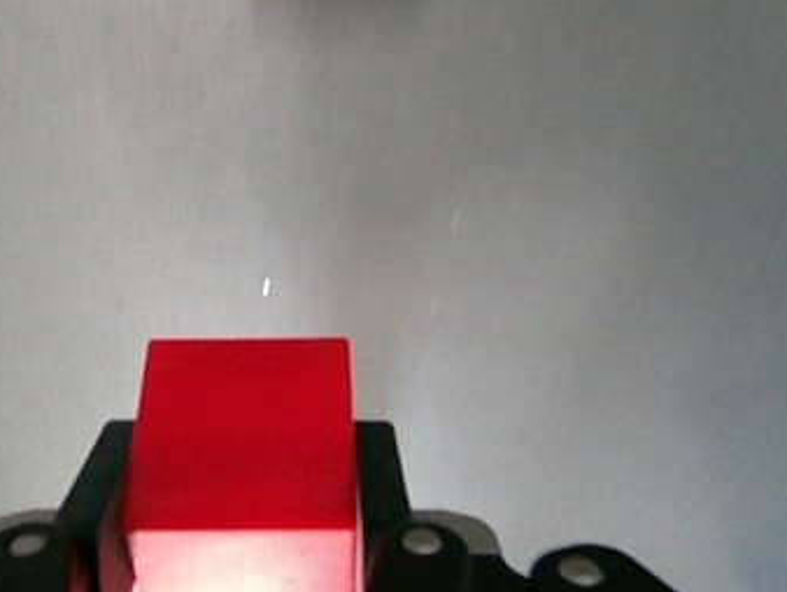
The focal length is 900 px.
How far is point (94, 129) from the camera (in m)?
0.231
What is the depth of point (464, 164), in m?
0.241
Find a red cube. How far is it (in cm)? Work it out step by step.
Pixel: (243, 481)
Opposite edges: (129, 481), (355, 481)
Apparent span = 355 - 129 = 226 px
True span ≈ 3.3 cm
Distance = focal length * true span / apparent span = 900 * 3.3 / 226 = 13.1 cm
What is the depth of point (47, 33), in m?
0.209
